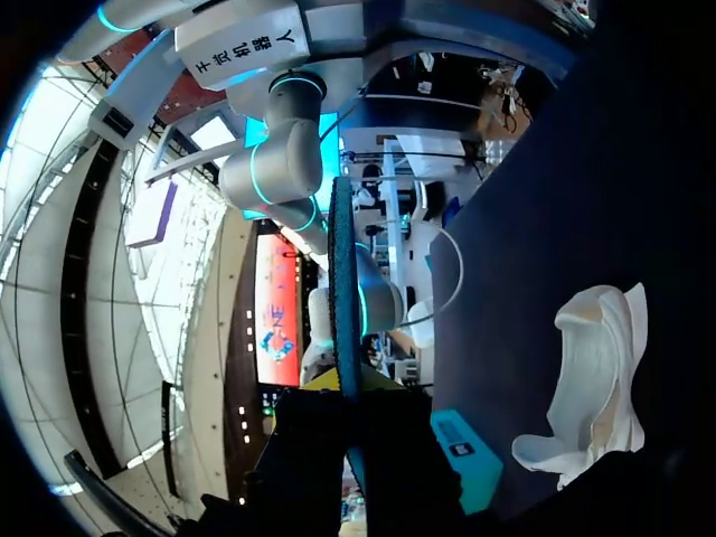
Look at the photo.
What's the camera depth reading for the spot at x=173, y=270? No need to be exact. I'd say 410 cm.
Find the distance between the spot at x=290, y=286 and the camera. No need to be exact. It's about 643 cm away.
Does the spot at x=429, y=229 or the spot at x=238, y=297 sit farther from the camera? Looks like the spot at x=238, y=297.
